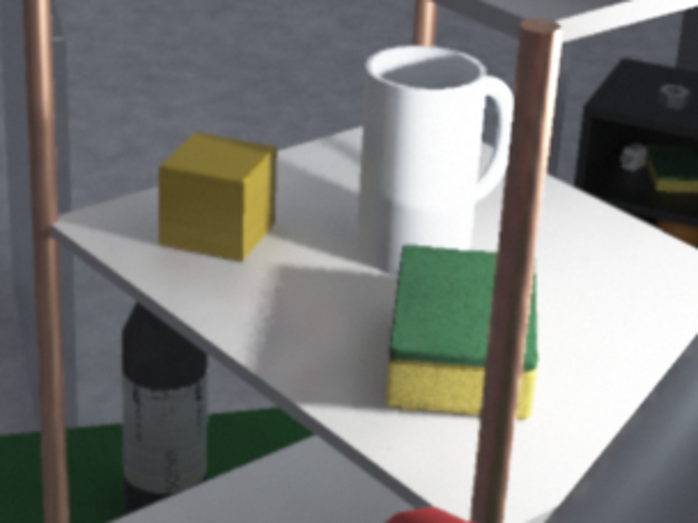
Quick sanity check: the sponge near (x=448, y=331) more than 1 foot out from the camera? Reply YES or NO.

YES

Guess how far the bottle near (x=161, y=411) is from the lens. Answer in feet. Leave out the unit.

4.8

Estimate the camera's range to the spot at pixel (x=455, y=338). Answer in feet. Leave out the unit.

2.7

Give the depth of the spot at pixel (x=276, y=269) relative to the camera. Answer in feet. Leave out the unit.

3.1

